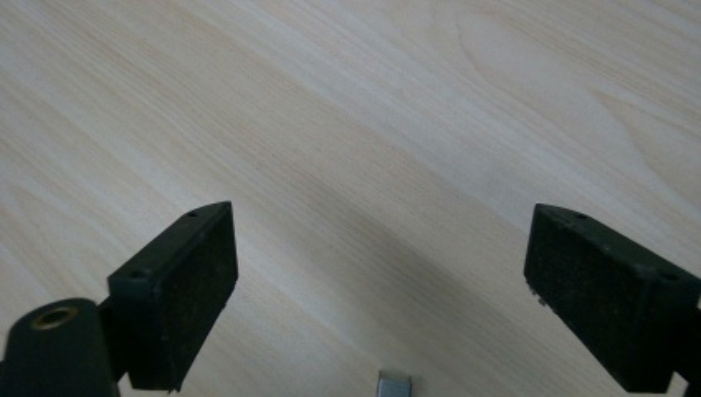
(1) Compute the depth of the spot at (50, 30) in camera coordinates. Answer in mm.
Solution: 190 mm
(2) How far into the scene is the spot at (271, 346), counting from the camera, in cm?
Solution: 15.4 cm
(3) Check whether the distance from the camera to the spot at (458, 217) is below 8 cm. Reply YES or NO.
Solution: NO
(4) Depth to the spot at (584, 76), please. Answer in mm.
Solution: 160 mm
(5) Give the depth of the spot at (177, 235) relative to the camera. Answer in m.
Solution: 0.077 m
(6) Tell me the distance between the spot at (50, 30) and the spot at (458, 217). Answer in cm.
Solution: 23.1 cm
